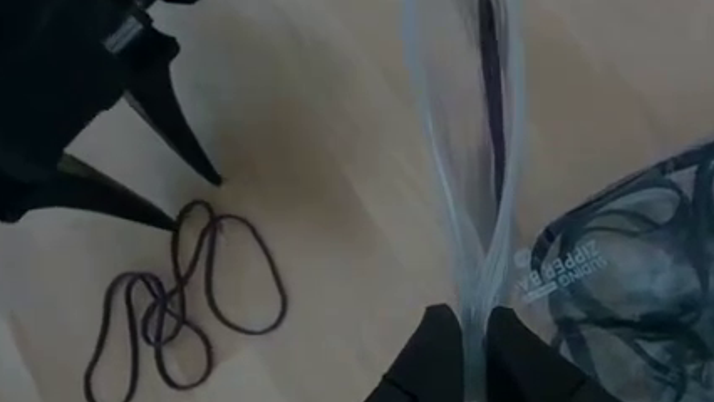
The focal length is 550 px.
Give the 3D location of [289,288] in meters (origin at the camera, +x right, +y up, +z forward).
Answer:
(-0.033, -0.044, 0.273)

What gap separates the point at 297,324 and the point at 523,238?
0.117 meters

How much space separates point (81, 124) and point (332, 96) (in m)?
0.125

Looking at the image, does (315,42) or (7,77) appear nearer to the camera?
(7,77)

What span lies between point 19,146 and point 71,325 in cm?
16.9

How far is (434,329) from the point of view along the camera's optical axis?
0.088 meters

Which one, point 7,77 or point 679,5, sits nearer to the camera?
point 7,77

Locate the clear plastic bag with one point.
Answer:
(657, 268)

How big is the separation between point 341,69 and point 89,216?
16.5 cm

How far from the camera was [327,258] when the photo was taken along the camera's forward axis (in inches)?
10.55

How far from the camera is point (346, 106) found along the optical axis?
0.276 m

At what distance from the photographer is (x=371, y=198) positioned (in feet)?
0.869

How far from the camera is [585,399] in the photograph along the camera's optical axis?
6.2 centimetres

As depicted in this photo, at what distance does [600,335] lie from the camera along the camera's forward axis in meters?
0.199

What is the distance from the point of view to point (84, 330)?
310 mm

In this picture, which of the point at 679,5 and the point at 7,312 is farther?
the point at 7,312

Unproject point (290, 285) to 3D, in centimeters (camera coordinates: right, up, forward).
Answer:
(-3.2, -4.2, 27.2)

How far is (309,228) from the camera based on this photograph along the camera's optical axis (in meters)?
0.274
